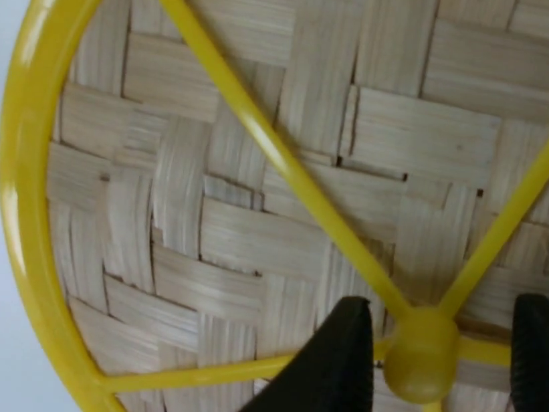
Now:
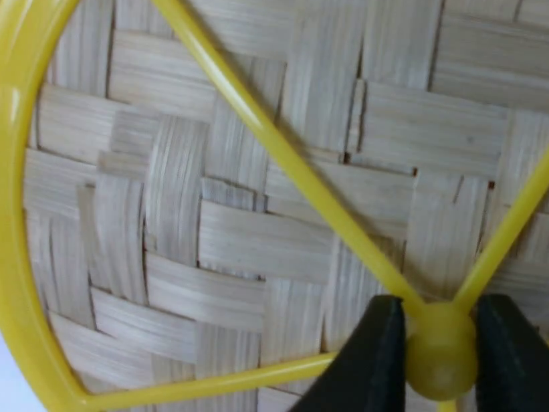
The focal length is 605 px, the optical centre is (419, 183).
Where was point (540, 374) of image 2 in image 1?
on the gripper
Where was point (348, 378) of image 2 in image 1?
on the gripper
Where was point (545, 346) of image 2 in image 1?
on the gripper
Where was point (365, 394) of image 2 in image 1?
on the gripper
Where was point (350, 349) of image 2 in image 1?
on the gripper
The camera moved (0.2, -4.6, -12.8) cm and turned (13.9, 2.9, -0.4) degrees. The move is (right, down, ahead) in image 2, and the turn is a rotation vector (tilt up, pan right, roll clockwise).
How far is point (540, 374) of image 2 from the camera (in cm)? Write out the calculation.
In image 1: it moves with the camera, so can't triangulate
Depth by eye ≈ 8.5 cm
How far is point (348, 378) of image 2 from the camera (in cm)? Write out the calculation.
In image 1: it moves with the camera, so can't triangulate
Depth by eye ≈ 8.5 cm
